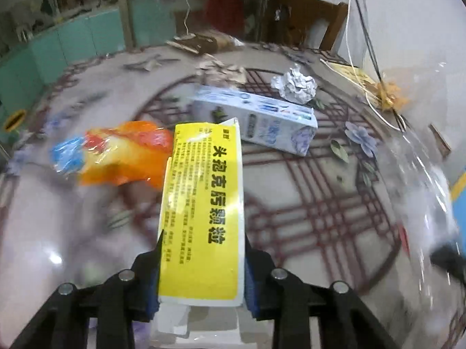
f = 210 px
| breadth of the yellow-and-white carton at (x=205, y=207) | 4 cm |
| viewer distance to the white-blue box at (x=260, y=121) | 23 cm |
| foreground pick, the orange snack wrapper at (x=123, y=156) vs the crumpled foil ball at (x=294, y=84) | The orange snack wrapper |
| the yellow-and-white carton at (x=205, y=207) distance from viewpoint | 10 cm |
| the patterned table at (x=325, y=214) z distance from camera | 20 cm |
